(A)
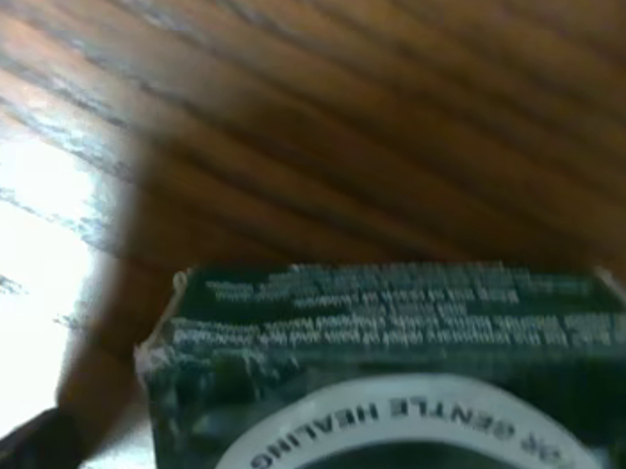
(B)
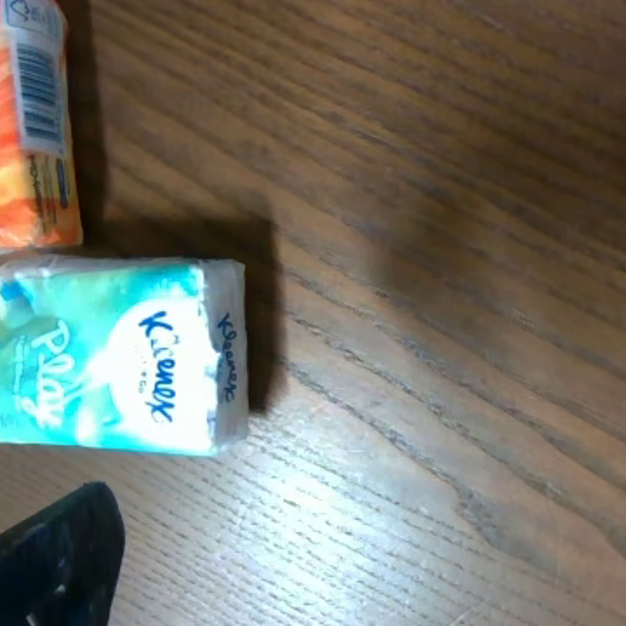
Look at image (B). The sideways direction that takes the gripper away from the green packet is right.
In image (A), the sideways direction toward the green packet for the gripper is right.
